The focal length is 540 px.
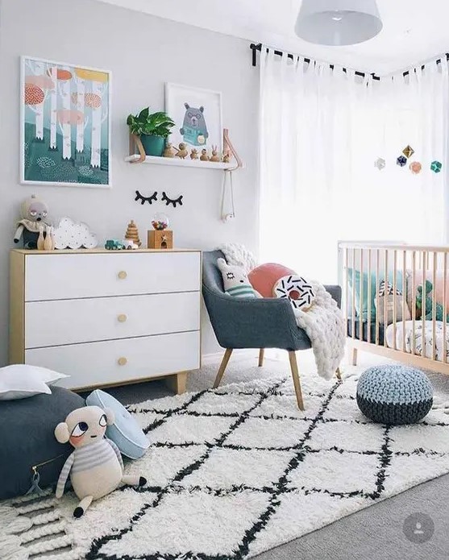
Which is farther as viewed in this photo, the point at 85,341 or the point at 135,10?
the point at 135,10

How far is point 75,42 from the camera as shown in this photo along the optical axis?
294 cm

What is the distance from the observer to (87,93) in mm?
2963

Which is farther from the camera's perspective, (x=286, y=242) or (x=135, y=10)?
(x=286, y=242)

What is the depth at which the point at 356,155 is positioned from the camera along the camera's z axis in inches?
165

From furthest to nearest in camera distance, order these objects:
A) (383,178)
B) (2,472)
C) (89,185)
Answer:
(383,178)
(89,185)
(2,472)

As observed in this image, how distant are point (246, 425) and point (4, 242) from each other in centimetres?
155

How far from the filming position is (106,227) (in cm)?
309

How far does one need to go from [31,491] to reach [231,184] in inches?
91.8

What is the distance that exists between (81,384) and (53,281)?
1.67 ft

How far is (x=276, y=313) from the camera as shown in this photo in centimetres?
259

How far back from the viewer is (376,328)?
320 centimetres

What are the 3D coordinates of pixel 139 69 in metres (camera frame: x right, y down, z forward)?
(-0.50, -1.24, 3.16)

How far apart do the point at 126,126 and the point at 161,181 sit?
1.25ft

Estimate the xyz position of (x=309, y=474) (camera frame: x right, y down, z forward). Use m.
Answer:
(0.30, 0.68, 1.87)

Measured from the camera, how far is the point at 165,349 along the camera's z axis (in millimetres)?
2789

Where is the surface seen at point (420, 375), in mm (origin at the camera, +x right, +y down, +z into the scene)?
(856, 416, 2342)

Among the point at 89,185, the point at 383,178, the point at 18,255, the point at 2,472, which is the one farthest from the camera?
the point at 383,178

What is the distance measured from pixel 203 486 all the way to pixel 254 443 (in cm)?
42

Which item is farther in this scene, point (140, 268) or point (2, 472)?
point (140, 268)

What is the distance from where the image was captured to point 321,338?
265 cm

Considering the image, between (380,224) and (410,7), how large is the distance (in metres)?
1.61
